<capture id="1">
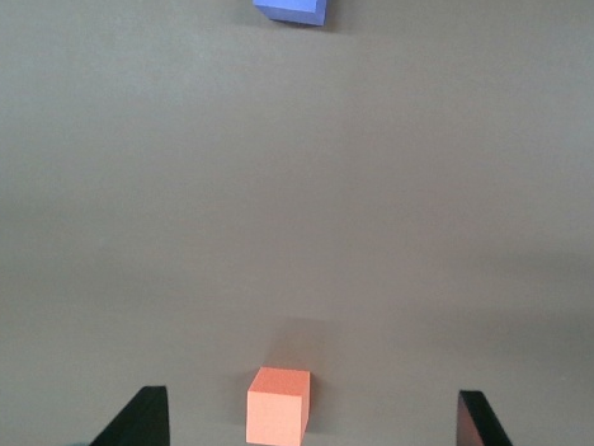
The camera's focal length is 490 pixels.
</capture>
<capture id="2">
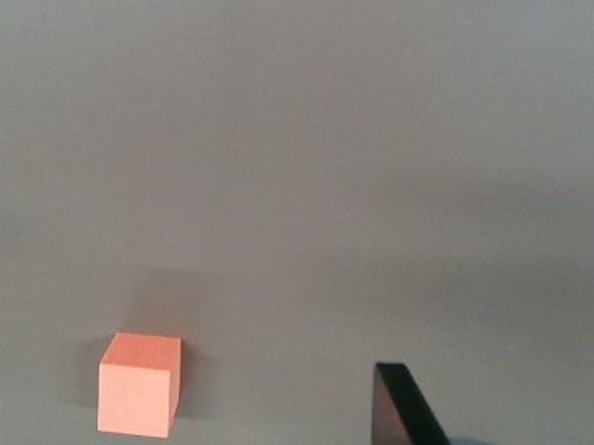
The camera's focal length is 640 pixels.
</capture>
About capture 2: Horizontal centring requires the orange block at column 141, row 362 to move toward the right.
